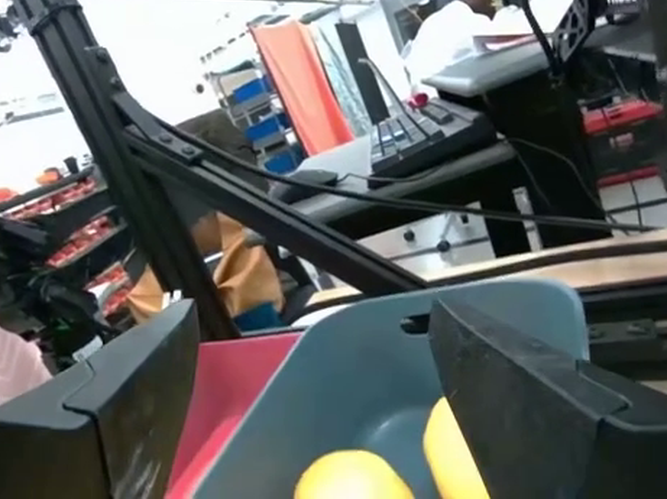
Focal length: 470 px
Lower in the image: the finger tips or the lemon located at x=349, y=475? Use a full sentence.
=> The lemon located at x=349, y=475 is lower in the image.
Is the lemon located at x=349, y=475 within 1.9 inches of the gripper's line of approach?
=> no
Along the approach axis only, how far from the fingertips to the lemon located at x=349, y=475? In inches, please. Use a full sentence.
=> For the fingertips to be even with the lemon located at x=349, y=475, the arm must advance 2.3 inches.
